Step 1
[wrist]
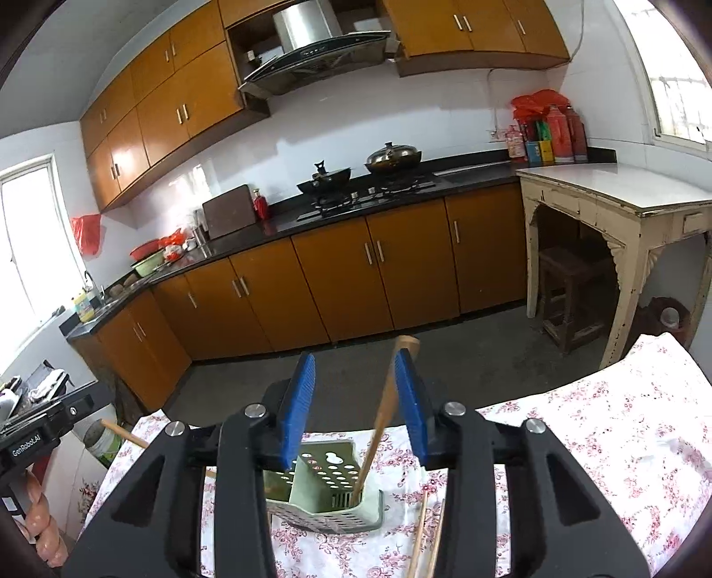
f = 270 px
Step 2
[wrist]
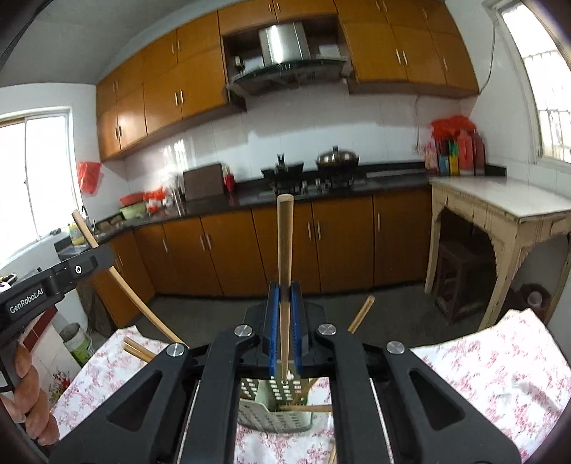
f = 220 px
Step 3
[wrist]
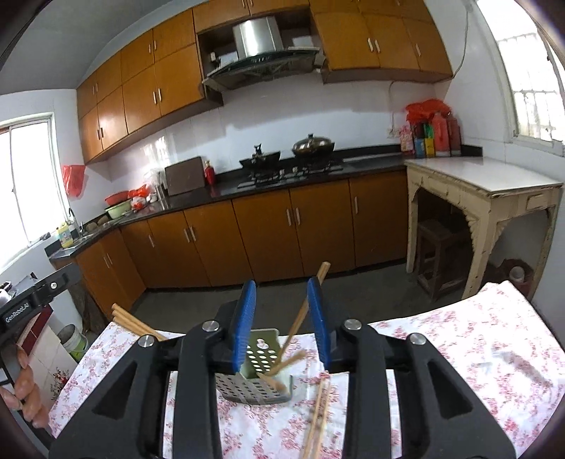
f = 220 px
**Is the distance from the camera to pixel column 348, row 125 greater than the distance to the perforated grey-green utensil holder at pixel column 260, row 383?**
yes

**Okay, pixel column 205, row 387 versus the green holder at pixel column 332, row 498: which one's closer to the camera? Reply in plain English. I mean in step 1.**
Looks like the green holder at pixel column 332, row 498.

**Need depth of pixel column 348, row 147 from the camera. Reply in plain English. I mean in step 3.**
It's about 67 inches away.

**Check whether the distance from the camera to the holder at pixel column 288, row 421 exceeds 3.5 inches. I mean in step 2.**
yes

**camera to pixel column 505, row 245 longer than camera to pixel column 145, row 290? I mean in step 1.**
no

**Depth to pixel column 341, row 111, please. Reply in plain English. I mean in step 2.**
Looks like 62 inches.

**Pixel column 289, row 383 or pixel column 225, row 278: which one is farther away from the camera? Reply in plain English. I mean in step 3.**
Farther: pixel column 225, row 278

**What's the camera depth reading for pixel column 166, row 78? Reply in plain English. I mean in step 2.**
Maybe 51 inches.

